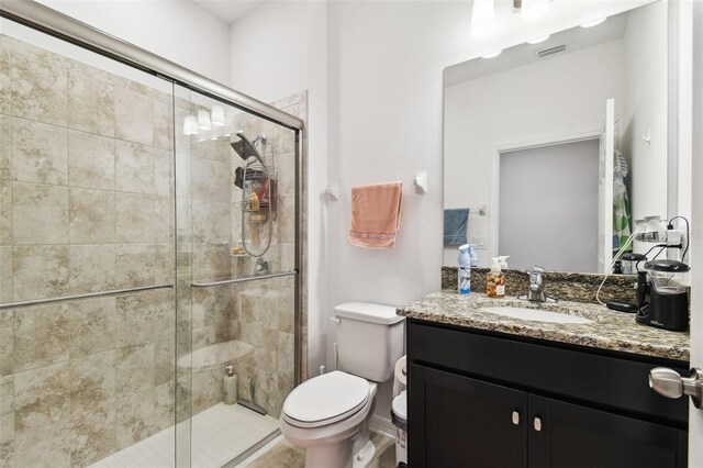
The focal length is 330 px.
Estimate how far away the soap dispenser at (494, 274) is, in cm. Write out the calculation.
Endpoints: (496, 257), (495, 297)
Actual span ≈ 18.6 cm
Span in pixels = √((496 − 495)² + (297 − 257)²) = 40 px
Depth = focal length × actual span ÷ span in pixels = 330 × 18.6 ÷ 40 = 153.5 cm
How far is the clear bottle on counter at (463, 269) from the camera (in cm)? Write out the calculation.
Endpoints: (465, 243), (463, 294)
Actual span ≈ 24.4 cm
Span in pixels = √((465 − 463)² + (294 − 243)²) = 51 px
Depth = focal length × actual span ÷ span in pixels = 330 × 24.4 ÷ 51 = 157.9 cm
